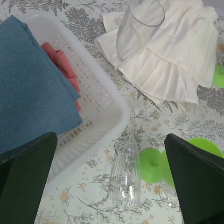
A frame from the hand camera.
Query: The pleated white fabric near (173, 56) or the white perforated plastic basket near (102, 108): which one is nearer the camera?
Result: The white perforated plastic basket
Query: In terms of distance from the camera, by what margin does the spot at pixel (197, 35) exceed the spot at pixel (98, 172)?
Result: 100 mm
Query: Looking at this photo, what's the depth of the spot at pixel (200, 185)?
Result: 91 mm
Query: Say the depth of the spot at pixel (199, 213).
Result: 91 mm
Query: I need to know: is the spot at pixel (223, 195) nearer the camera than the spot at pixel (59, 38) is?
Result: Yes
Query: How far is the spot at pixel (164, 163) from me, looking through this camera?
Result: 283 mm
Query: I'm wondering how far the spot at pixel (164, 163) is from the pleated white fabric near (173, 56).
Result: 277 mm
